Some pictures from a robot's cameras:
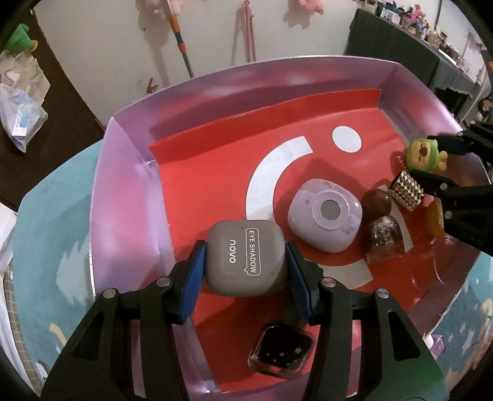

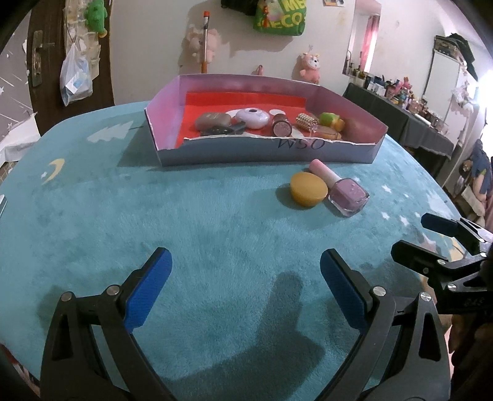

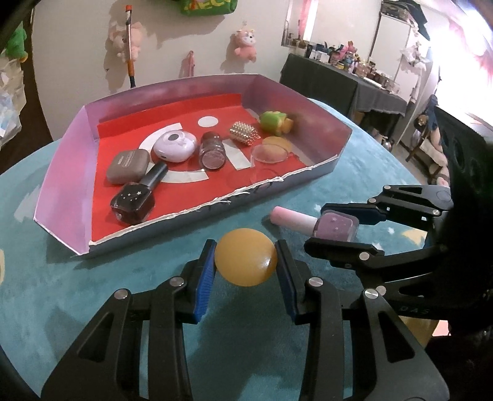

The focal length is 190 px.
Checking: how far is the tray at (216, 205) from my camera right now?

0.141 m

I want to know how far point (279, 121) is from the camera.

0.253 m

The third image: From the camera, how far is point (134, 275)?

0.126 m

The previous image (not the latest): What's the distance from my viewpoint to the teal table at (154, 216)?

0.147 m

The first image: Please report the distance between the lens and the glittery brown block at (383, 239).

0.101 m

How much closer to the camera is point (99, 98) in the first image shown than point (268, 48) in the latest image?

0.293 m

